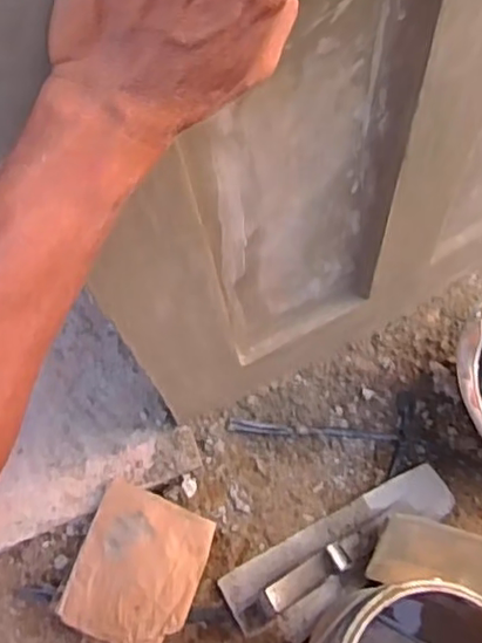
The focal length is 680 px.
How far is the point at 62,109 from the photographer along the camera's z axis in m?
0.258

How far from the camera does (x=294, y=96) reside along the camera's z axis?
1.366ft

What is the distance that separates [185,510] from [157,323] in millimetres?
346

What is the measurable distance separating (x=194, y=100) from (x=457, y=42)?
24.1cm

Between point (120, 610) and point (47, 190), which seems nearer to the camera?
point (47, 190)

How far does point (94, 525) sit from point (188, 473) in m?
0.123

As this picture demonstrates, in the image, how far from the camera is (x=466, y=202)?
73.0 cm

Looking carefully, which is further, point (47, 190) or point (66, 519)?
point (66, 519)

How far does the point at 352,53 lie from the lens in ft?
1.340

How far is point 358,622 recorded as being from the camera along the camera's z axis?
2.098 feet

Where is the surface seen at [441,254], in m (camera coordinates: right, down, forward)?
(0.242, -0.084, 0.809)

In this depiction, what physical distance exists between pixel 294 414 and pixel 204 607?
0.244 meters

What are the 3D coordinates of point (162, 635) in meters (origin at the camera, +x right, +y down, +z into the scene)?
(-0.085, 0.335, 0.793)

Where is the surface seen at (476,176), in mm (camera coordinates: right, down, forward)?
(247, -154, 691)

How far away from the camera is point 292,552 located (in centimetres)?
83.3

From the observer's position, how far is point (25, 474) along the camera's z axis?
0.874 metres

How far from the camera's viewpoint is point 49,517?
86.3cm

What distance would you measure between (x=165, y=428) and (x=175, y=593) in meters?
0.184

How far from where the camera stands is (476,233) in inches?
32.83

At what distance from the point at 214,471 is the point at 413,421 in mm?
265
